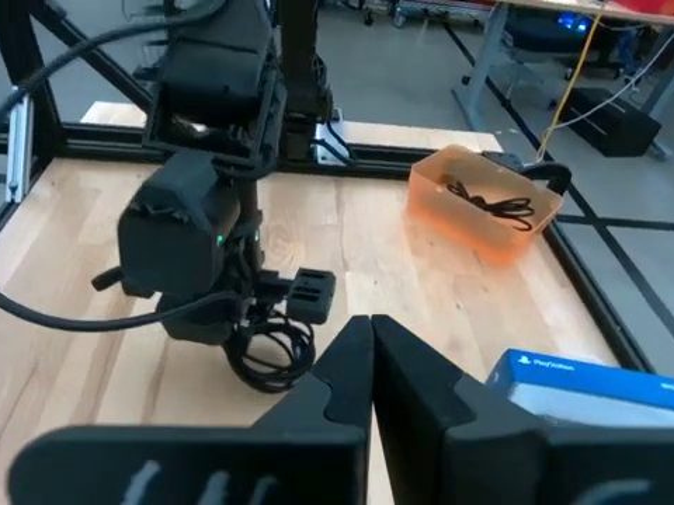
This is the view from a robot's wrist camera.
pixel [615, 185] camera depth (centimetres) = 246
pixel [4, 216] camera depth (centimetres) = 55
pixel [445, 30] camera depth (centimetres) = 416
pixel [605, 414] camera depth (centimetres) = 38
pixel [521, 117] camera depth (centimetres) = 298
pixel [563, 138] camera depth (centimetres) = 281
